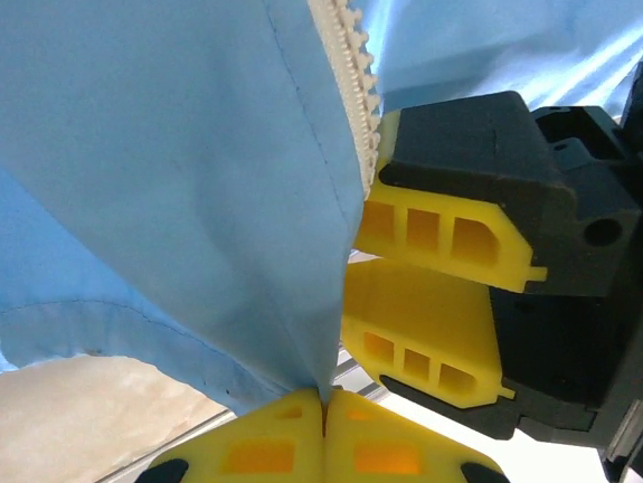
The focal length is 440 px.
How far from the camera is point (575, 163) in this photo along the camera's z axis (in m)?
0.093

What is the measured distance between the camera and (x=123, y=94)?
0.250 ft

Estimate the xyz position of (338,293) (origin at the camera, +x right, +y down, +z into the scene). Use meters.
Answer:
(0.003, 0.010, 0.086)

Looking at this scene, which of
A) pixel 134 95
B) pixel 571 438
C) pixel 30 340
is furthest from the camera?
pixel 30 340

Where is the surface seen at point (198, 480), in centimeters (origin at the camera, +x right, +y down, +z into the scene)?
(-1.7, 3.2, 5.8)

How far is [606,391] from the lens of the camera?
0.100 meters

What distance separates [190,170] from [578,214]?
0.237 ft

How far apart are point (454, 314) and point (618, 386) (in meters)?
0.042

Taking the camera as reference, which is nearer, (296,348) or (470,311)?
(296,348)

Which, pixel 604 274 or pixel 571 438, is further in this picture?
pixel 571 438

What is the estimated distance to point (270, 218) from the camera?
0.262 ft

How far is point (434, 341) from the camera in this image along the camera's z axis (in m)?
0.117

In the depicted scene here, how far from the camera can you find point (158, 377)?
0.194 m

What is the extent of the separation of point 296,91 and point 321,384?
54 millimetres

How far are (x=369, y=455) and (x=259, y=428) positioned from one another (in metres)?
0.018

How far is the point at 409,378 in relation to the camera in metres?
0.126

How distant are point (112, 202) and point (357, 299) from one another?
74 mm

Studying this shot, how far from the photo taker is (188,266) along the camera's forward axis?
0.090 metres

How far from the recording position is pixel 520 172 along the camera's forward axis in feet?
0.270

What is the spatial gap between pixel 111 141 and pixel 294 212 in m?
0.036

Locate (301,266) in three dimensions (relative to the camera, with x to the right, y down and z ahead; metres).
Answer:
(-0.004, 0.005, 0.083)

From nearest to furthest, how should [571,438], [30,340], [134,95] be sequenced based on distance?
1. [134,95]
2. [571,438]
3. [30,340]

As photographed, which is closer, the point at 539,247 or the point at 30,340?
the point at 539,247
